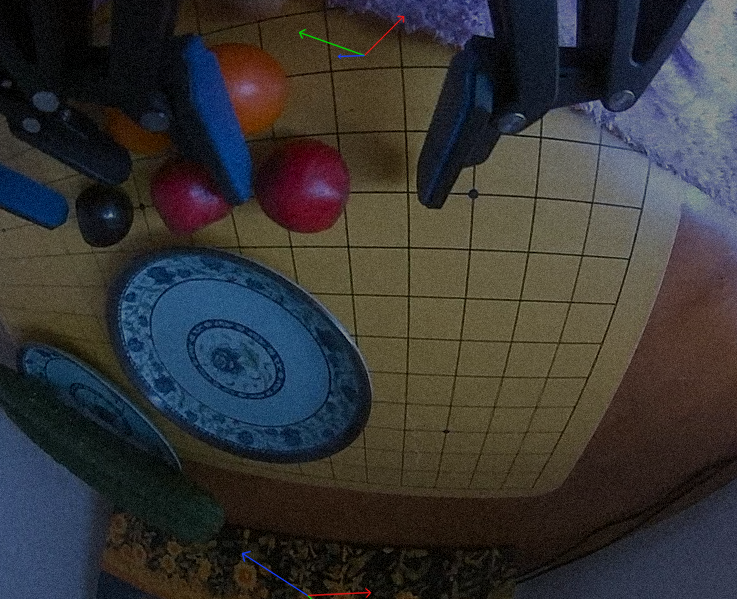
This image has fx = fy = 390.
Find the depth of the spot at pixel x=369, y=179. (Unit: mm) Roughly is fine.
roughly 135 mm

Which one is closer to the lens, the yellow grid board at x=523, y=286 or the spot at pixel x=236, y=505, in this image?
the yellow grid board at x=523, y=286

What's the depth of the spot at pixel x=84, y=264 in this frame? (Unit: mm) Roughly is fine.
roughly 176 mm

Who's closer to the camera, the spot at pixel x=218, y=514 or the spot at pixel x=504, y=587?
the spot at pixel x=218, y=514

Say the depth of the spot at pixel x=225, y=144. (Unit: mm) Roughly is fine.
roughly 86 mm

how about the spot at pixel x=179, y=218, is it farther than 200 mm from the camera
no

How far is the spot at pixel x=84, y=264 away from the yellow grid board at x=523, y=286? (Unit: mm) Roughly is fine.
roughly 225 mm

